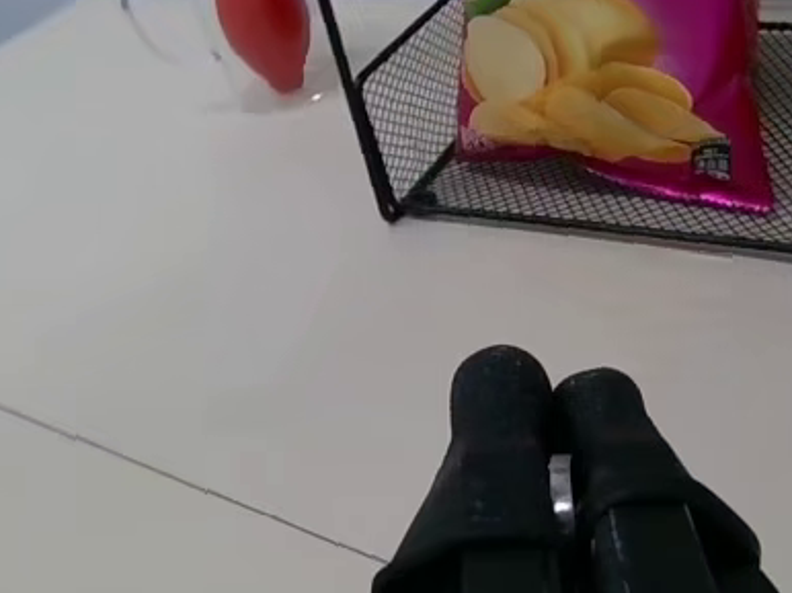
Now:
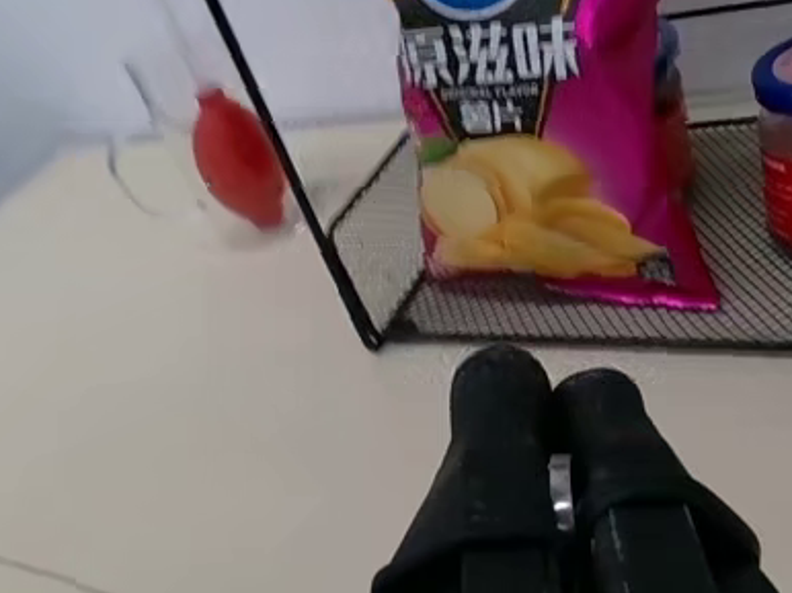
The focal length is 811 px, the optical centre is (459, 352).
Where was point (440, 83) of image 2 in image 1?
out of view
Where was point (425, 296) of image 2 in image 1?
[451, 172]
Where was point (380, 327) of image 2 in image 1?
[400, 197]
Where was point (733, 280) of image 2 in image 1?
[791, 183]
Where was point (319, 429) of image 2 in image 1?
[324, 295]
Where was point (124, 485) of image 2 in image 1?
[110, 332]
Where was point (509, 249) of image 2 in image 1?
[552, 121]
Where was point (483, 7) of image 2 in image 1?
out of view
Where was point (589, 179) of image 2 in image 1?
[655, 46]
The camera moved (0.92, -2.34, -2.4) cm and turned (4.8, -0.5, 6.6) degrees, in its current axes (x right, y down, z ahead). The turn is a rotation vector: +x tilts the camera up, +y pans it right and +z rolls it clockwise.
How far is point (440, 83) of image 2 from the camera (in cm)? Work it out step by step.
Match in image 1: out of view, so can't triangulate
Depth by eye ≈ 30.6 cm
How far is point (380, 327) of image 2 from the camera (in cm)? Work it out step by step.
Match in image 1: (400, 197)
Lens distortion: small
Corrected for the turn = (400, 197) rotated by (-4.8, 0.5, -6.6) degrees = (394, 274)
Disparity in y = 274 - 327 = -53 px
Pixels from centre = 274 - 352 = -78 px
Depth = (focal length · move down - pixels from centre · move ahead) / disparity = (811 · (-2.34) - (-78) · (-2.4)) / (-53) = (-1897.74 - 187.2) / (-53) = -2084.94 / (-53) = 39.3 cm
